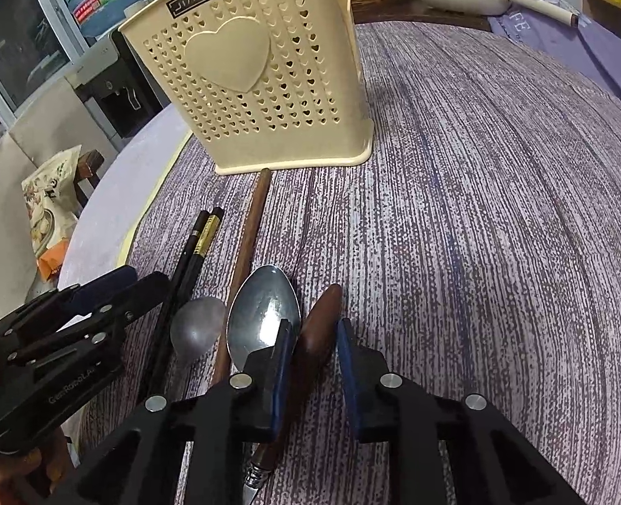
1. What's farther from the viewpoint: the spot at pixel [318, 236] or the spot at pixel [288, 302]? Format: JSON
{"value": "spot at pixel [318, 236]"}
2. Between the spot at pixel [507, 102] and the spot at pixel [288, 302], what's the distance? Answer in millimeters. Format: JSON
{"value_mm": 265}
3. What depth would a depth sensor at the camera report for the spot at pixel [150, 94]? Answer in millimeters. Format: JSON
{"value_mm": 696}
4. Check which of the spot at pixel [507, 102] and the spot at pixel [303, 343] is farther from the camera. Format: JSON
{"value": "spot at pixel [507, 102]"}
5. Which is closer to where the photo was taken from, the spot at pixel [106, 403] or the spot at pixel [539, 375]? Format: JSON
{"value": "spot at pixel [539, 375]"}
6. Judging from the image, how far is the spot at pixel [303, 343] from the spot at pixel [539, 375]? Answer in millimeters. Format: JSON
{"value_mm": 111}
